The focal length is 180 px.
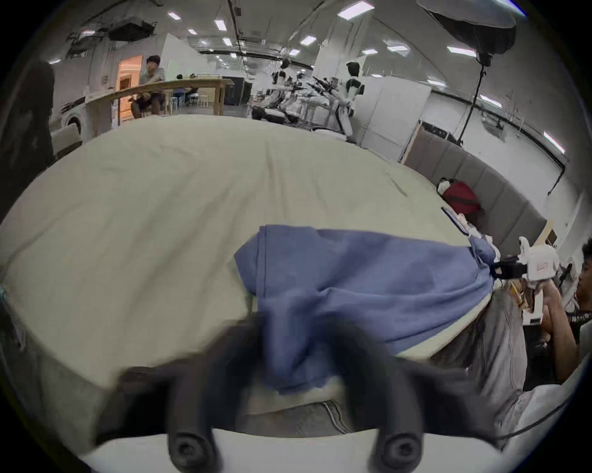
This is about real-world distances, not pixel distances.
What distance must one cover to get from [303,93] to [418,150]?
13.115 feet

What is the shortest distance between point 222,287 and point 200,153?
1.056 ft

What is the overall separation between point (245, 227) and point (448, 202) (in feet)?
3.435

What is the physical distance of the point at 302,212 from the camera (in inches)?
9.29

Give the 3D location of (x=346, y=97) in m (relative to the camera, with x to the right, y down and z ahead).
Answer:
(0.692, -1.891, 1.854)

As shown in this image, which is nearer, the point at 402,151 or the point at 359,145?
the point at 402,151

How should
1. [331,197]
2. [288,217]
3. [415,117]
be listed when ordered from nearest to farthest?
[288,217] < [331,197] < [415,117]

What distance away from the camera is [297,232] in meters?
0.184

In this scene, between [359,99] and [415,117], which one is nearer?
[415,117]

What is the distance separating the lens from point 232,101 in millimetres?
5779

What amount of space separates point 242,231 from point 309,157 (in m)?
0.358

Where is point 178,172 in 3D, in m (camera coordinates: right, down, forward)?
(-0.196, -0.107, 0.240)

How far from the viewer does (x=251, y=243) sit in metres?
0.162

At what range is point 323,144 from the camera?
694 millimetres

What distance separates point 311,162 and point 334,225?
25.2cm

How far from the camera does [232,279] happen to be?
13.8 centimetres

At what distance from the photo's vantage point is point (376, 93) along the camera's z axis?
2395 mm

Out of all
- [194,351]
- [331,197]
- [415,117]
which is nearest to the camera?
[194,351]

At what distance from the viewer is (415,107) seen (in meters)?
1.846

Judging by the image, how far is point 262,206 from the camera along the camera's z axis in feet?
0.731

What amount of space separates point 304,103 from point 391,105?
2.336 metres

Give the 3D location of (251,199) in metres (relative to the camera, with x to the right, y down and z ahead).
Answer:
(-0.060, -0.050, 0.228)

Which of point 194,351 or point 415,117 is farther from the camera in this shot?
point 415,117
